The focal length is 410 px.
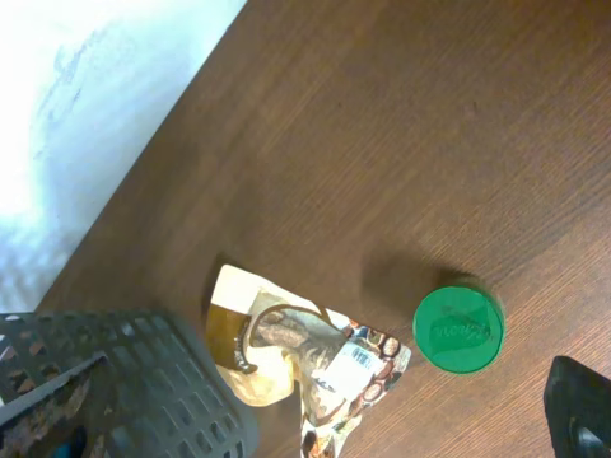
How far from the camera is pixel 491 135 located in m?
0.36

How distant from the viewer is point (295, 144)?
0.45 m

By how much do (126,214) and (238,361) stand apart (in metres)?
0.27

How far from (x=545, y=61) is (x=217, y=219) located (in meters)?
0.38

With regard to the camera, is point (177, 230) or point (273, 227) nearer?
point (273, 227)

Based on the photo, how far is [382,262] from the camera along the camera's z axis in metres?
0.41

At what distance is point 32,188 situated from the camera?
488 mm

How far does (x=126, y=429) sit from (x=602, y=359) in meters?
0.39

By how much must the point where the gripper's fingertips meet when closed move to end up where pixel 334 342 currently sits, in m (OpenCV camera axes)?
(0.022, 0.077, 0.311)

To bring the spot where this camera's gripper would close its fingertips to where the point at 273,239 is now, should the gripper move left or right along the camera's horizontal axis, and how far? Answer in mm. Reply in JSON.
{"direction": "left", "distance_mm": 42}

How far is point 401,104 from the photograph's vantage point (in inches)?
15.79

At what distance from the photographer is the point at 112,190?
572 mm

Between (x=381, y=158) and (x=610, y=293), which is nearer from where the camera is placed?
(x=610, y=293)

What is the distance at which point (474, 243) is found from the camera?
369mm

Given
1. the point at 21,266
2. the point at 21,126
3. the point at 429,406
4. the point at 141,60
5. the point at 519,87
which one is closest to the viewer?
the point at 519,87

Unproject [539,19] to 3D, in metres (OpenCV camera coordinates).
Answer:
(0.207, -0.185, 0.347)

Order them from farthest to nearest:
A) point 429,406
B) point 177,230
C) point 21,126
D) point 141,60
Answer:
point 177,230 > point 141,60 > point 21,126 > point 429,406

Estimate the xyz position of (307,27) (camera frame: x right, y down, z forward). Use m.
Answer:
(0.003, -0.220, 0.449)

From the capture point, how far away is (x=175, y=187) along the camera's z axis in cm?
52.8

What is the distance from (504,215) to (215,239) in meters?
0.32

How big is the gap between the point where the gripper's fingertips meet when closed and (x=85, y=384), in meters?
0.05

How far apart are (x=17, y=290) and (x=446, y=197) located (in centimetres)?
58.3

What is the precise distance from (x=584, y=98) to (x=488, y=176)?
0.10 m

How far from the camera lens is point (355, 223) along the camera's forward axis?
421 millimetres

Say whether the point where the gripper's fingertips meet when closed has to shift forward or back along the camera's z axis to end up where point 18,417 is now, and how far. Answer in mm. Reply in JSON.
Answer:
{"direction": "back", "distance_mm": 25}

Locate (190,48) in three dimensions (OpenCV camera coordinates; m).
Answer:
(-0.132, -0.208, 0.485)

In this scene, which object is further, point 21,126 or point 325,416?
point 21,126
